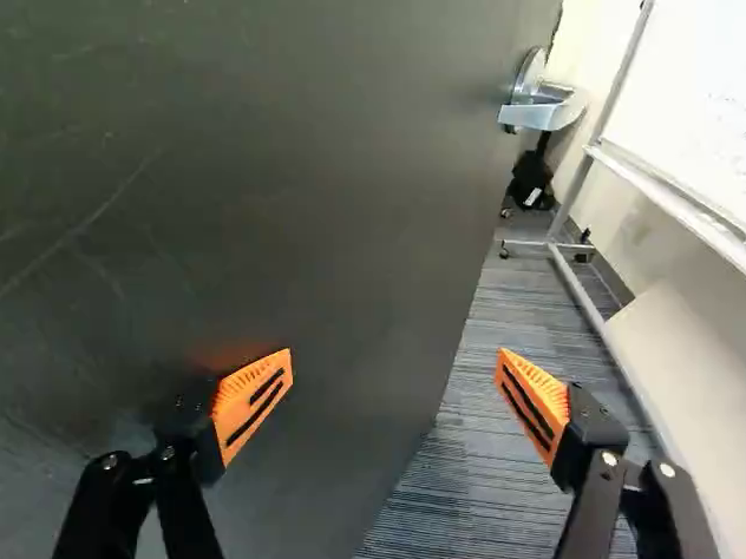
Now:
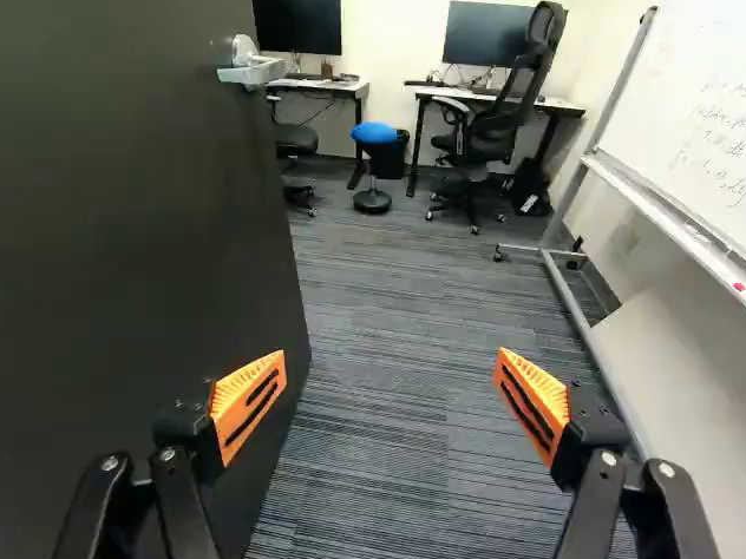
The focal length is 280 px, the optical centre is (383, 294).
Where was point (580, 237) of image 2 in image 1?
[587, 229]
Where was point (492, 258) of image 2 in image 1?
[498, 255]
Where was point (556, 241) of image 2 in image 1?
[562, 234]
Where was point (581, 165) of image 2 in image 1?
[586, 156]
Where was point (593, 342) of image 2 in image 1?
[608, 337]
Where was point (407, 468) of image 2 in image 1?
[426, 477]
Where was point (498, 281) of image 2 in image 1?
[506, 278]
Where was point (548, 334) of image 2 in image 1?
[561, 330]
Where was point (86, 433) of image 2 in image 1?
hidden
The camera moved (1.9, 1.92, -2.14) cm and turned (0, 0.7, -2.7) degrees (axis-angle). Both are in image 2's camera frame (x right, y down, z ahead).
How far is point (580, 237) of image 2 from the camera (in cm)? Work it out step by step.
Same point in image 1: (587, 229)
Lens distortion: small
Corrected for the turn = (587, 229) rotated by (0, -0.7, 2.7) degrees = (585, 239)
Shift in x = 585 - 580 = 5 px, too small to triangulate
Estimated depth ≈ 185.9 cm
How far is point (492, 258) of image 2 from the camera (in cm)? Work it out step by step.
Same point in image 1: (498, 255)
Lens distortion: small
Corrected for the turn = (498, 255) rotated by (0, -0.7, 2.7) degrees = (496, 261)
Shift in x = 496 - 492 = 4 px, too small to triangulate
Estimated depth ≈ 184.9 cm
